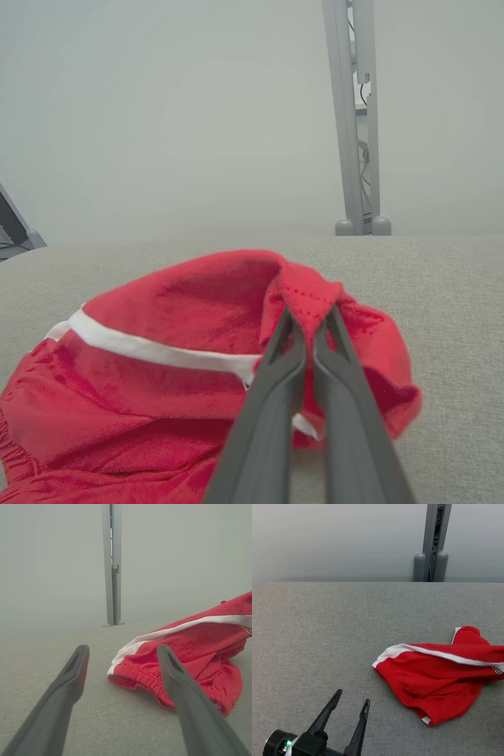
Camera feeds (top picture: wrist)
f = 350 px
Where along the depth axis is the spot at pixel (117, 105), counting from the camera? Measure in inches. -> 30.9
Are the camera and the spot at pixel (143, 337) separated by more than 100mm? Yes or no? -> Yes.
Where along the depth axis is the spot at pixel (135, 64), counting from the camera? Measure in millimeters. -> 720
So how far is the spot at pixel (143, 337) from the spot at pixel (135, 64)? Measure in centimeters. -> 71.6
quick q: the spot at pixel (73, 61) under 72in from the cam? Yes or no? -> Yes.
